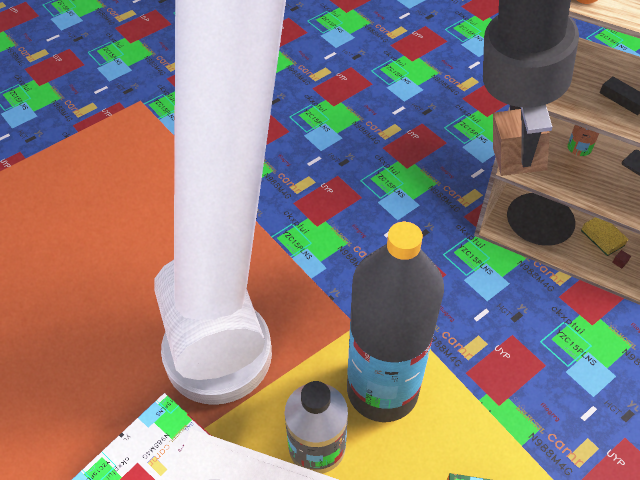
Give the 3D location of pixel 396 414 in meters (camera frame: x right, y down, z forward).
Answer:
(0.089, 0.203, 0.844)

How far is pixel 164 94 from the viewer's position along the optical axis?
2507mm

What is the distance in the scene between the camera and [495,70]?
665 millimetres

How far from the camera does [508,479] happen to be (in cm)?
81.8

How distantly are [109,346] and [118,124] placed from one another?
0.40 metres

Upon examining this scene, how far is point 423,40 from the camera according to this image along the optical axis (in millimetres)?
2669

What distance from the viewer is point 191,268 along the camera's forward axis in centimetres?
70.8

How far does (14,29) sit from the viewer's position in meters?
2.73

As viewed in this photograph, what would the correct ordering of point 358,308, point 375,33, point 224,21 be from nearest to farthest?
point 224,21 < point 358,308 < point 375,33

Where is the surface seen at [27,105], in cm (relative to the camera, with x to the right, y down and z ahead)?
(-99.9, -45.9, 248.0)

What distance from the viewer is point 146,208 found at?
1055 mm

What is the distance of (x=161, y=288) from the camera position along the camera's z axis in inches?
32.25

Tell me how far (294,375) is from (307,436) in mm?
157

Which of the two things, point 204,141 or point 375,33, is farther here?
point 375,33

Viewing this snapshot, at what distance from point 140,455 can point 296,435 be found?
17.0 centimetres

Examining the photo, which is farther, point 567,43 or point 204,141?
point 567,43

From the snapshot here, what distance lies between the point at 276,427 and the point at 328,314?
0.17 m
